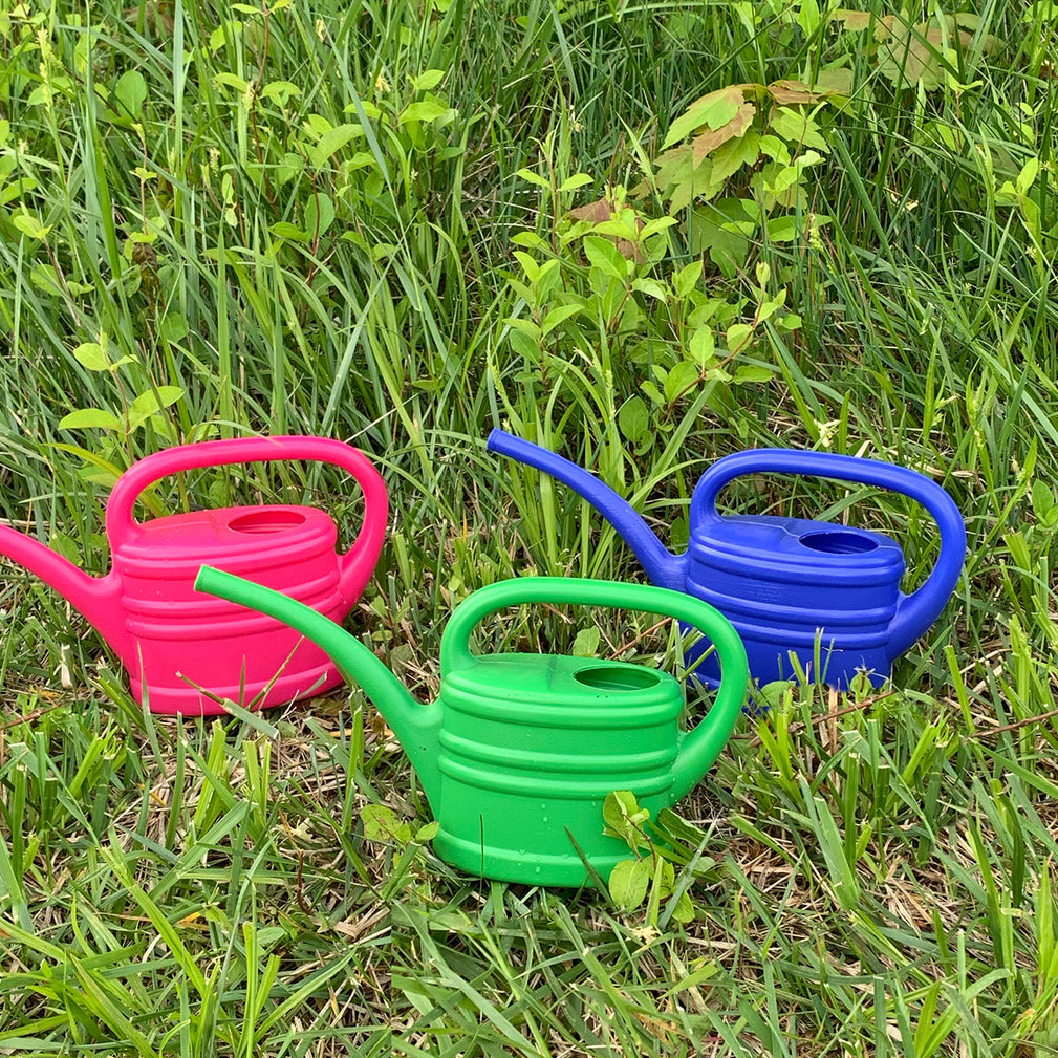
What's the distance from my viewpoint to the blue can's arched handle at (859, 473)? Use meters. Close to 1.274 meters.
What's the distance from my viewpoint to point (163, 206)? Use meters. Close to 1.603 meters.
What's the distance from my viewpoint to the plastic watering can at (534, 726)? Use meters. Close to 1.178 meters.
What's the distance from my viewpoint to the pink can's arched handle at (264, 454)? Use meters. Close to 1.326 meters.
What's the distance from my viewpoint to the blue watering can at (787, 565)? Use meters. Close to 1.280 meters.
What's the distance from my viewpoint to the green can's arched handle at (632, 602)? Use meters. Close to 1.159 meters.
